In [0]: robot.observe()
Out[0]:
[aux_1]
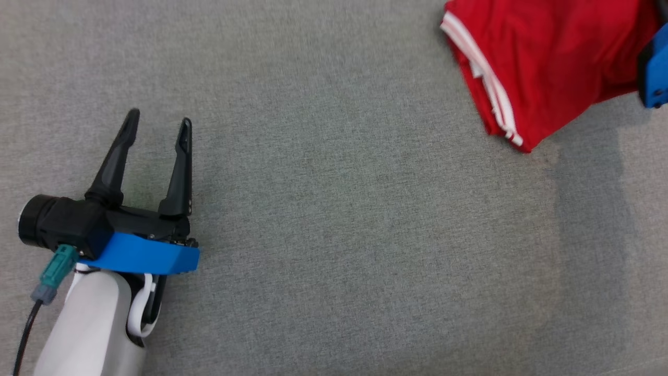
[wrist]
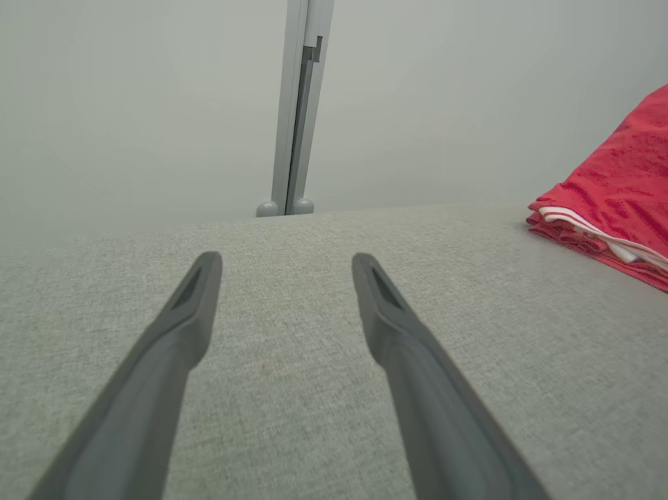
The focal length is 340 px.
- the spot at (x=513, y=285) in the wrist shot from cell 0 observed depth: 239 mm
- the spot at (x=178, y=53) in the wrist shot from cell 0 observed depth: 413 mm
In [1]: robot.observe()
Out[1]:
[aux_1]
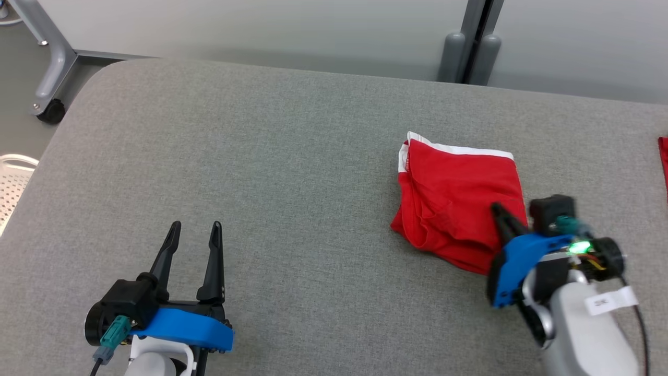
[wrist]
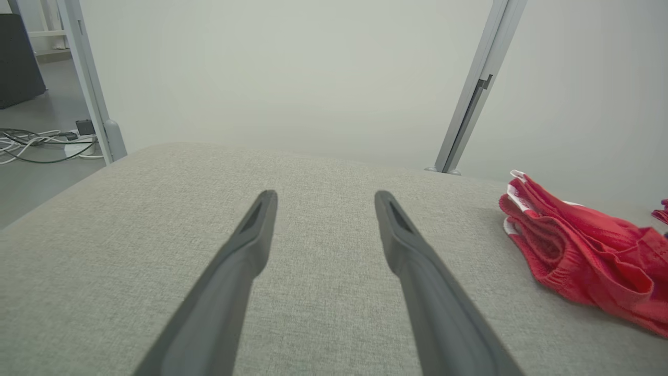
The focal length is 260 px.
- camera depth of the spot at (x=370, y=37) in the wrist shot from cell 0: 515 mm
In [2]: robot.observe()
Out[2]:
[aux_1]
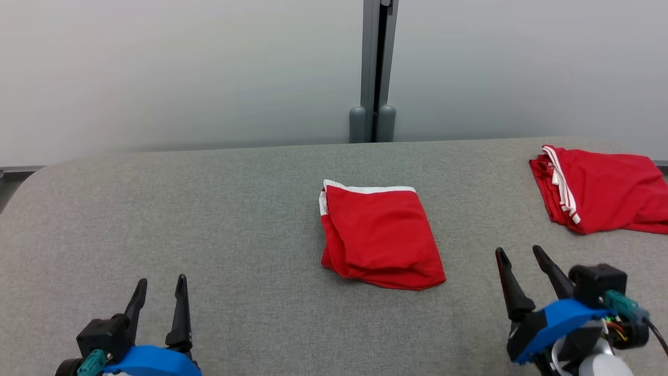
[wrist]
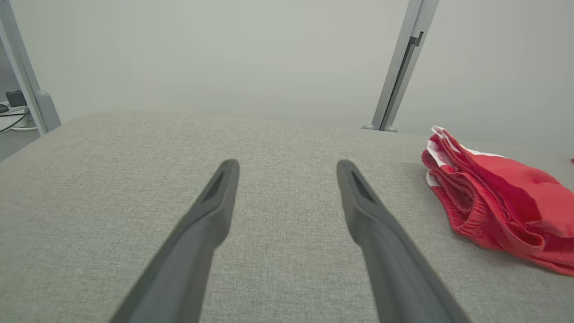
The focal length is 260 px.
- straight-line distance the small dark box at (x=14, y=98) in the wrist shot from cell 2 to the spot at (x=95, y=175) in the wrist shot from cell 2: 1264 mm
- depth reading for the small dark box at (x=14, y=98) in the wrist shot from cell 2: 1064 mm
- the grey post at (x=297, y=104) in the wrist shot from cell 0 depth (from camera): 539 mm
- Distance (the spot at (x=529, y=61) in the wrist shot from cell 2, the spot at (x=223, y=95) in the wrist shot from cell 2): 822 mm
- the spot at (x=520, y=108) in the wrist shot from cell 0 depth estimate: 723 mm
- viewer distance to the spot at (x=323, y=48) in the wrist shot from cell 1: 609 mm
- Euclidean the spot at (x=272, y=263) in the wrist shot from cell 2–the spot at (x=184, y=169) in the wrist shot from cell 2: 158 mm
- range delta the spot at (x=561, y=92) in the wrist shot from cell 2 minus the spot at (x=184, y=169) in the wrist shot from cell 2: 350 mm
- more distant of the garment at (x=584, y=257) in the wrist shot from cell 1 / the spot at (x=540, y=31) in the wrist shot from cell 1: the spot at (x=540, y=31) in the wrist shot from cell 1
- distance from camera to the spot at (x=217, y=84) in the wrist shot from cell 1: 678 mm
